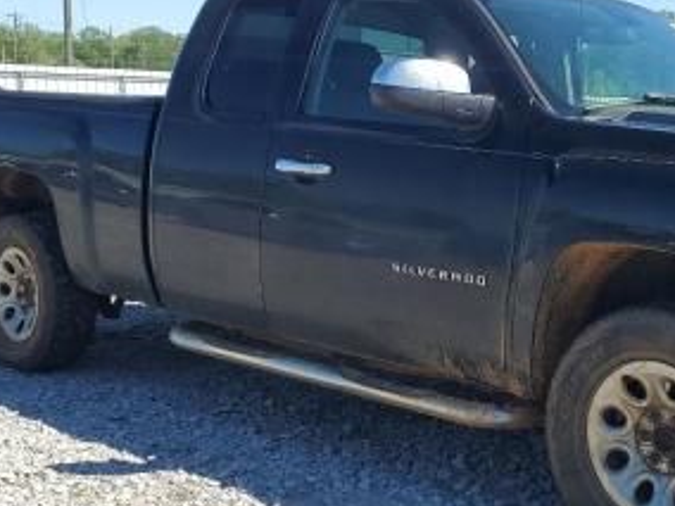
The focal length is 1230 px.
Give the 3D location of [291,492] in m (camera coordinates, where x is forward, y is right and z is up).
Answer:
(4.72, -0.18, -0.91)

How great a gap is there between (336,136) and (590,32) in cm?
109

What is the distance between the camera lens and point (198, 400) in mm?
6163

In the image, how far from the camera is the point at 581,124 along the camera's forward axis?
4096mm

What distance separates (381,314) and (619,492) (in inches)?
47.6

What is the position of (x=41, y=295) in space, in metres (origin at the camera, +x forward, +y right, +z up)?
(6.54, -1.49, -0.22)

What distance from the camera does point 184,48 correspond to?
5.82 meters

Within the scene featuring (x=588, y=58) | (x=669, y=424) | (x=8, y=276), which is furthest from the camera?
(x=8, y=276)

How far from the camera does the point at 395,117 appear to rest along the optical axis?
472cm

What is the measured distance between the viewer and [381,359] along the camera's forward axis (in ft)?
15.7

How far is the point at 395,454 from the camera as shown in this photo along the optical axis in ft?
16.9

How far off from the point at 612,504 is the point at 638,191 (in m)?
1.02

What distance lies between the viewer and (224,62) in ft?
18.4

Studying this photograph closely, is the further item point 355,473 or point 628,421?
point 355,473

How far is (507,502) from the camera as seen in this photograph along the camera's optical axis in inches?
179

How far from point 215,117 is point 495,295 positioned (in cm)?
179

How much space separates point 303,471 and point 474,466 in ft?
2.27

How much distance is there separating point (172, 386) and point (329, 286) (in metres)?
1.89

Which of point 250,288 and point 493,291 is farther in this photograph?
point 250,288

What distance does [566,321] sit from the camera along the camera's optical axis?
422 cm

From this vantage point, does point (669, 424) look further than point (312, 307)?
No

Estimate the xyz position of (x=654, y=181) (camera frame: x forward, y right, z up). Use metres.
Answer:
(3.81, 0.99, 0.23)

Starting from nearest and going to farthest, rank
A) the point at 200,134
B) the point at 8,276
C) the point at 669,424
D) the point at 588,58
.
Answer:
the point at 669,424, the point at 588,58, the point at 200,134, the point at 8,276
